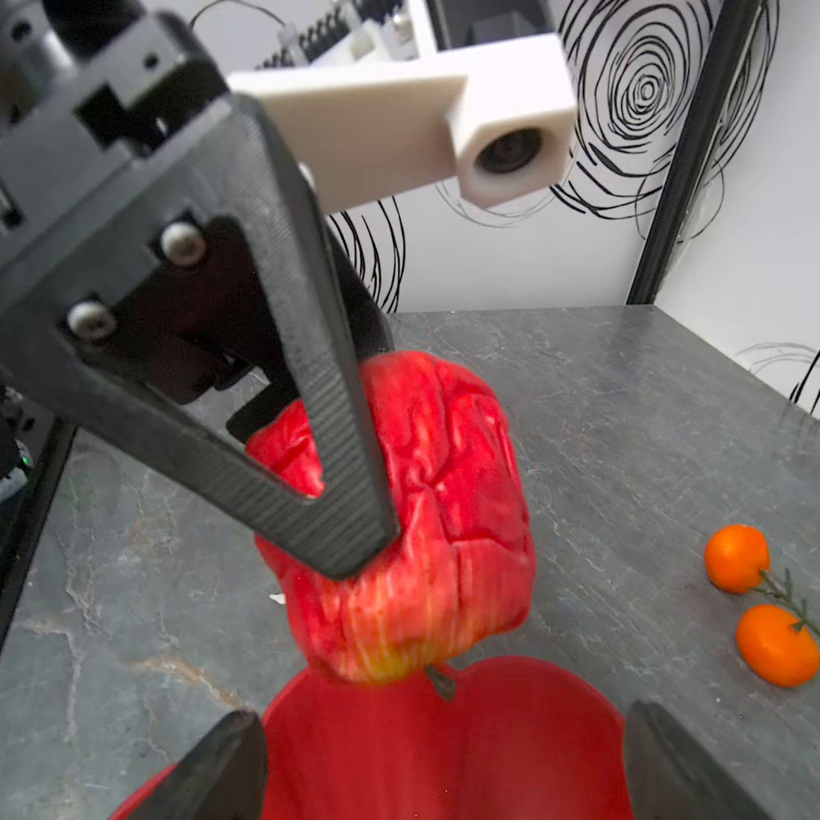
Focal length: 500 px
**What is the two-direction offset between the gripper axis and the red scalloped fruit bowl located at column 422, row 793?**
It's 0.7 cm left and 14.0 cm down.

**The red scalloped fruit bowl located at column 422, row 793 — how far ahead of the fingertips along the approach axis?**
I'd say 7.0 cm.

